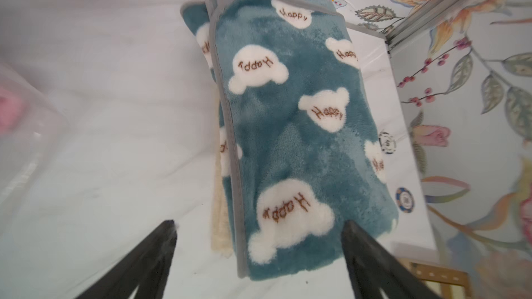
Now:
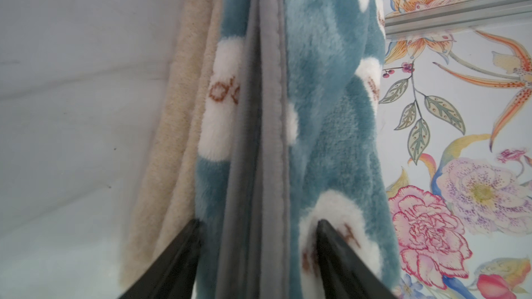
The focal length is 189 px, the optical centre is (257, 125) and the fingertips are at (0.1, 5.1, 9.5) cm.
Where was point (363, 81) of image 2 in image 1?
[306, 111]
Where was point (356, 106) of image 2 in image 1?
[299, 129]
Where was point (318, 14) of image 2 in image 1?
[250, 103]
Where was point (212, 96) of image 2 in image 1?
[220, 151]
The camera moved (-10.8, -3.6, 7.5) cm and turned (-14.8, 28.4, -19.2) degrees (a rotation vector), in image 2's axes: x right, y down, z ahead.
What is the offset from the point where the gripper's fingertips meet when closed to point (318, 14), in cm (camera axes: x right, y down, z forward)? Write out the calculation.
In image 1: (250, 103)
Lens distortion: small
With the camera's turn undone = (250, 103) rotated by (14.8, -28.4, 19.2) degrees = (162, 23)
Disparity in x = 162 − 318 = -156 px
Pixels from centre = 162 − 257 = -95 px
Depth = (focal length × move right − pixels from centre × move ahead) ÷ disparity = (189 × (-10.8) − (-95) × 7.5) ÷ (-156) = (-2041.2 − (-712.5)) ÷ (-156) = -1328.7 ÷ (-156) = 8.5 cm
Right of the camera ≈ 2.8 cm
Down from the camera ≈ -4.7 cm
From the fingertips = (right, down, depth) − fingertips = (2.8, -4.7, 8.5) − (0.1, 5.1, 9.5) = (2.7, -9.8, -1.0) cm
Is that point where the fingertips would close? no
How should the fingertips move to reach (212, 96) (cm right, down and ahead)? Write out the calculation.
In image 1: (220, 151)
Lens distortion: small
With the camera's turn undone = (220, 151) rotated by (14.8, -28.4, 19.2) degrees = (102, 65)
Disparity in x = 102 − 212 = -110 px
Pixels from centre = 102 − 257 = -155 px
Depth = (focal length × move right − pixels from centre × move ahead) ÷ disparity = (189 × (-10.8) − (-155) × 7.5) ÷ (-110) = (-2041.2 − (-1162.5)) ÷ (-110) = -878.7 ÷ (-110) = 8.0 cm
Right of the camera = (x − centre x) × depth ÷ focal length = (212 − 257) × 8.0 ÷ 189 = -1.9 cm
Down from the camera = (y − centre y) × depth ÷ focal length = (96 − 125) × 8.0 ÷ 189 = -1.2 cm
From the fingertips = (right, down, depth) − fingertips = (-1.9, -1.2, 8.0) − (0.1, 5.1, 9.5) = (-2.0, -6.3, -1.5) cm
Is that point where the fingertips would close? no
